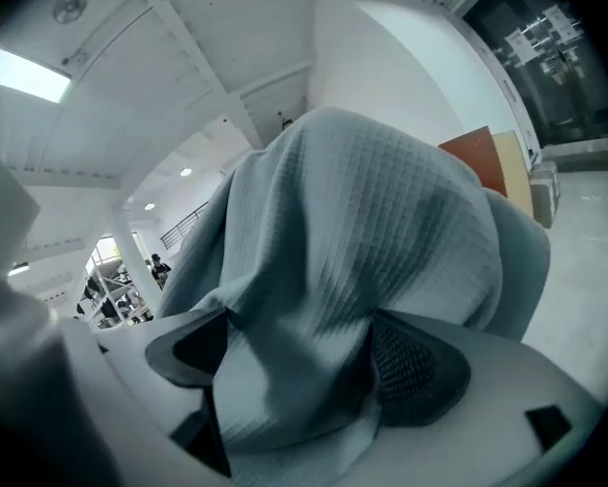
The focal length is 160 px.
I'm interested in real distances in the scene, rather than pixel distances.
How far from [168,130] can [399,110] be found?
2611 mm

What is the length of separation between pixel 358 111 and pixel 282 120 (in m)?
2.004

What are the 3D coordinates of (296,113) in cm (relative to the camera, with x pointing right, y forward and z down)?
(-14.3, 268.7, -271.7)

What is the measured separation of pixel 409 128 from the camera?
101.7 cm

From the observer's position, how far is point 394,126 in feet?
3.745

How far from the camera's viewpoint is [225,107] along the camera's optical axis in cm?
142.3

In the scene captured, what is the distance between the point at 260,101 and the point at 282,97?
412 mm

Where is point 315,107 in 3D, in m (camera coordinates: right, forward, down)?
(0.229, 2.182, -2.359)

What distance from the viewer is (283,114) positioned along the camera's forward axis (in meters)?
2.542

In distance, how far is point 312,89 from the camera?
186.2 cm

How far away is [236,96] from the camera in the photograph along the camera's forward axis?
53.04 inches

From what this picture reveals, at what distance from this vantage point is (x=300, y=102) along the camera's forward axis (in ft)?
7.735

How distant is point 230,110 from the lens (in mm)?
1522
